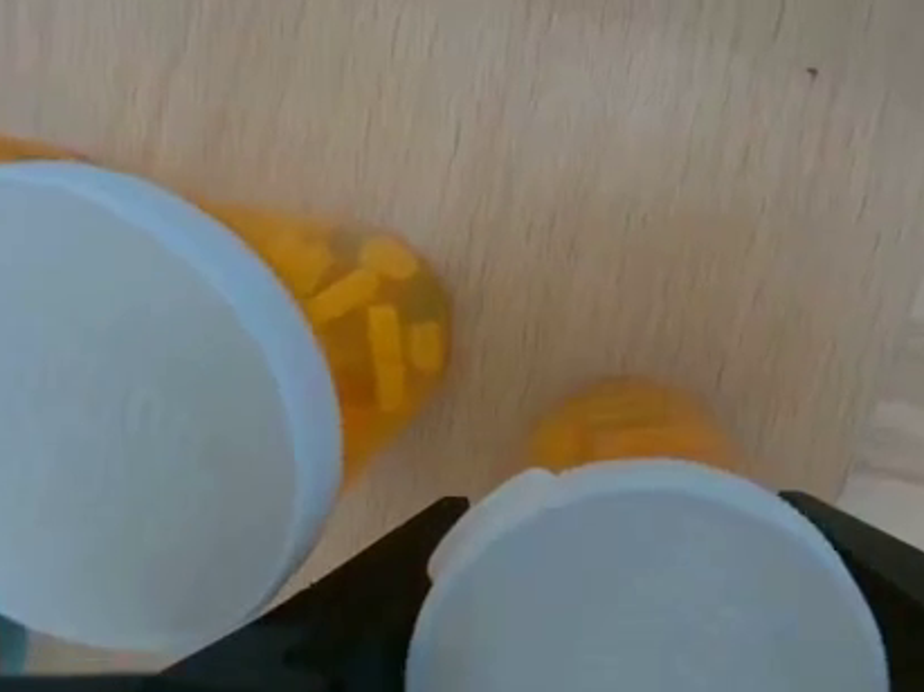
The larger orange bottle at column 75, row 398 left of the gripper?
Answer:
Yep.
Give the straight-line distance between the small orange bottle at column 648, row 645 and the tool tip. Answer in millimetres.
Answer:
The small orange bottle at column 648, row 645 is located 49 millimetres from the end effector's fingertips.
